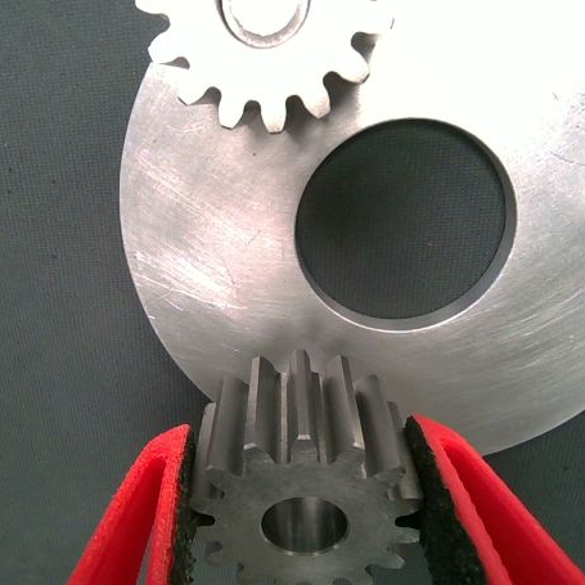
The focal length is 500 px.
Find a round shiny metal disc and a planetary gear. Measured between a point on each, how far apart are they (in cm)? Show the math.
Round shiny metal disc: at (554, 84), depth: about 10.3 cm
Planetary gear: at (306, 481), depth: about 8.2 cm
Offset in the image plane: about 9.4 cm
Depth offset = 10.3 - 8.2 = 2.1 cm
Total distance = sqrt(offset in the image plane^2 + depth offset^2) = sqrt(9.4^2 + 2.1^2) = 9.6 cm
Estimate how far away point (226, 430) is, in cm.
8.9
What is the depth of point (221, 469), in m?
0.081
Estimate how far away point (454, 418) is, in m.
0.137
